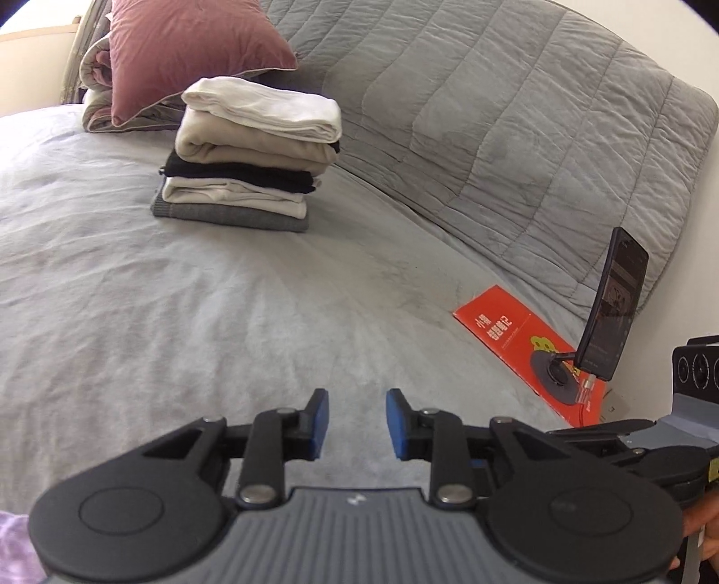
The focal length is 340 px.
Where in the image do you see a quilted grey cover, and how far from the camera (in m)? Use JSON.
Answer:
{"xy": [494, 112], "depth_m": 0.495}

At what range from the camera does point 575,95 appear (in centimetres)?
42.9

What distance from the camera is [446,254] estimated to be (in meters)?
0.51

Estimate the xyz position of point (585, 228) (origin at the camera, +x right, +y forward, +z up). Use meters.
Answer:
(0.375, 0.446, 0.145)

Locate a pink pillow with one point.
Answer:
(180, 50)

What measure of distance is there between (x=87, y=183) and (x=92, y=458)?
1.322ft

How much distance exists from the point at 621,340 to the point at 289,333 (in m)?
0.35

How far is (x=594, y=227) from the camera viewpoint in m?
0.44

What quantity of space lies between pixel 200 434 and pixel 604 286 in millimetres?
364

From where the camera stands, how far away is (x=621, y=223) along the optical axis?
0.41 m

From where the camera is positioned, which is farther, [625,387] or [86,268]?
[625,387]

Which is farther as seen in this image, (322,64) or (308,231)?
(322,64)

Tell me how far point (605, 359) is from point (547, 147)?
1.249 ft

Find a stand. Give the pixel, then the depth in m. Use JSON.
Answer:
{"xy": [554, 377], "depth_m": 0.345}

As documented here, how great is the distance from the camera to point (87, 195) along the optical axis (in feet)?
0.98

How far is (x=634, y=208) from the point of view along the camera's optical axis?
398 mm

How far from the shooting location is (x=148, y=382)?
0.558 ft

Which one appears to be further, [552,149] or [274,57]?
[274,57]

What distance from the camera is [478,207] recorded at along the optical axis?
549 millimetres

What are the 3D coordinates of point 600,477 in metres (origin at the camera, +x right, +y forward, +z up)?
(0.054, 0.054, -0.036)

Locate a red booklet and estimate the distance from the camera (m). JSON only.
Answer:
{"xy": [517, 342], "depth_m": 0.376}
